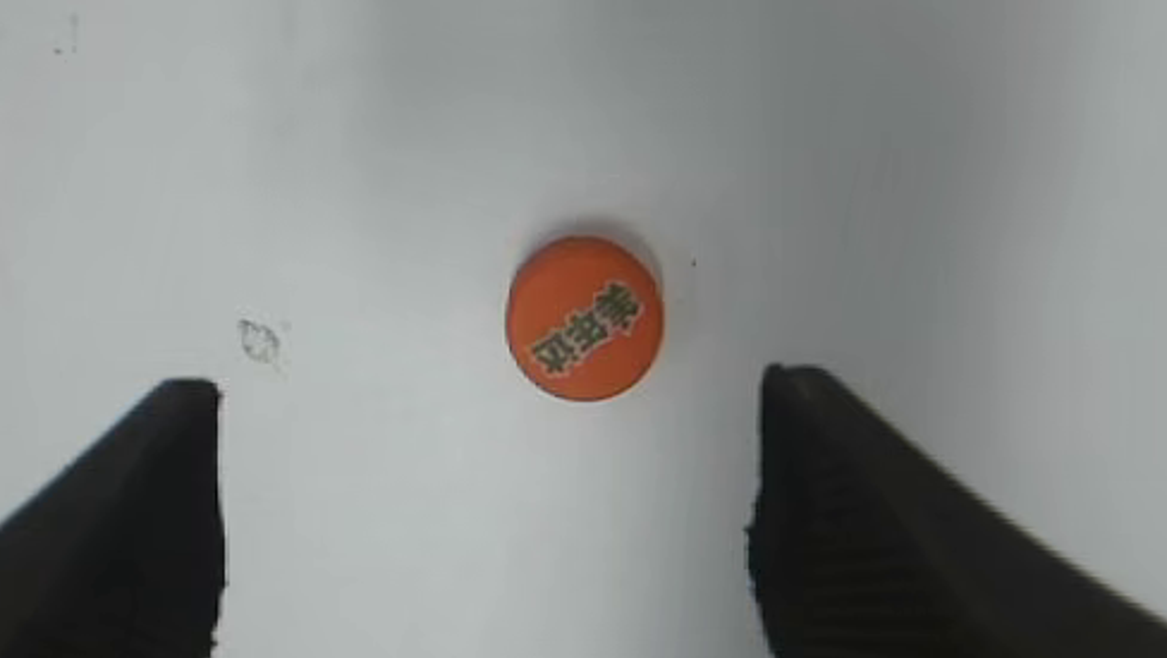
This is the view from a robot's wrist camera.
### Hey, how wide's the cap seen at x=582, y=312 (cm)?
2.9

